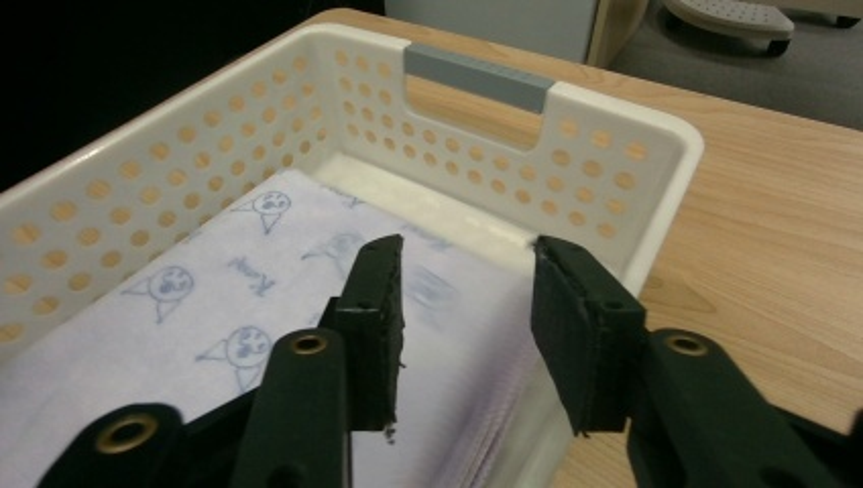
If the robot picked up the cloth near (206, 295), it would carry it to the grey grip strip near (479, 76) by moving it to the right in the frame.
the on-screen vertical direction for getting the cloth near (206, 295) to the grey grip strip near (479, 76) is up
